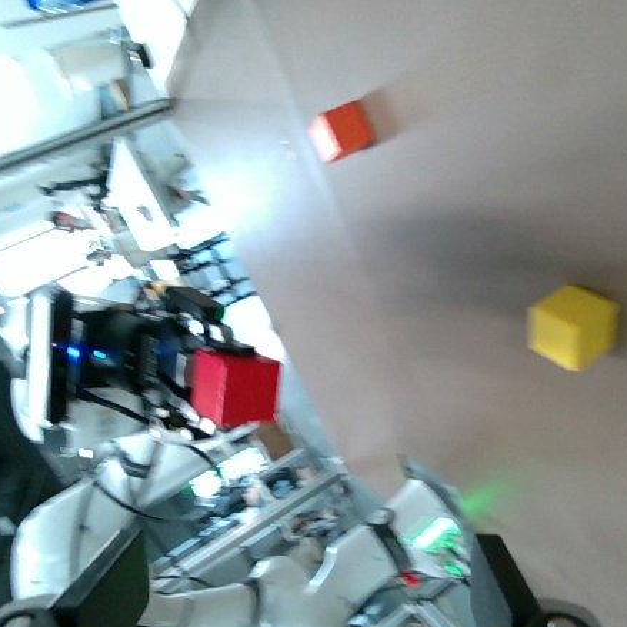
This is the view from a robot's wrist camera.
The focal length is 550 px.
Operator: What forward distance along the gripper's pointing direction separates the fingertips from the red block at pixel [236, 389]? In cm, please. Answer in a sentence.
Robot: The remaining forward travel before the fingers are even with the red block at pixel [236, 389] is 23.8 centimetres.
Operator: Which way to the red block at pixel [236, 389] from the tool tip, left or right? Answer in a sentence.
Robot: From the hand's current position, the red block at pixel [236, 389] is to the left.
